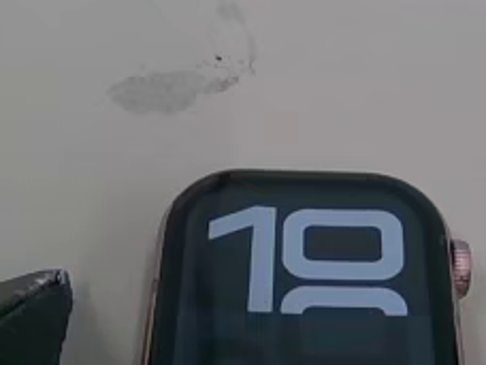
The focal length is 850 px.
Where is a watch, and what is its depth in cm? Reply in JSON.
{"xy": [303, 361], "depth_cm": 9.0}
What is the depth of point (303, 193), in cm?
10.3
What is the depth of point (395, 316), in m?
0.094
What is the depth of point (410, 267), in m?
0.098
